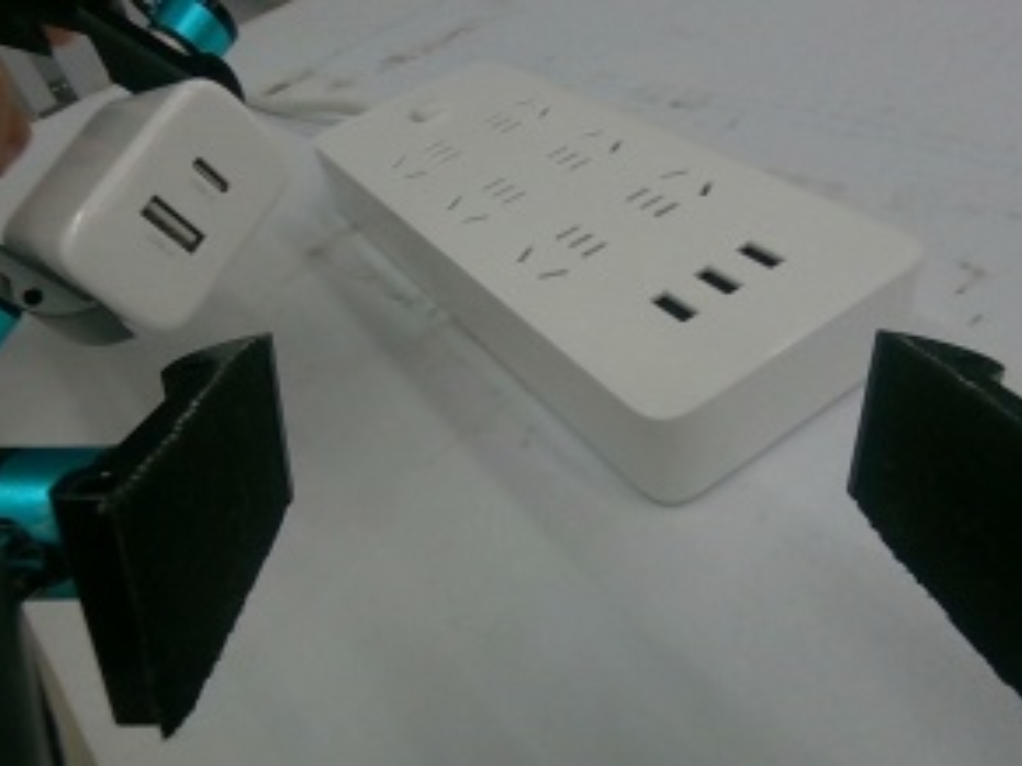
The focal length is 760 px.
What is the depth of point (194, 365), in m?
0.095
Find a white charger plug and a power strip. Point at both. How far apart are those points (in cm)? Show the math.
White charger plug: pixel (148, 204), depth ≈ 14.1 cm
Power strip: pixel (677, 292), depth ≈ 18.7 cm
Difference in the image plane ≈ 10.9 cm
Depth difference = 18.7 - 14.1 = 4.6 cm
Straight-line distance = sqrt(difference in the image plane^2 + depth difference^2) = sqrt(10.9^2 + 4.6^2) = 11.8 cm
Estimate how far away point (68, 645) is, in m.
0.187
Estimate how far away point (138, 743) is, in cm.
16.5
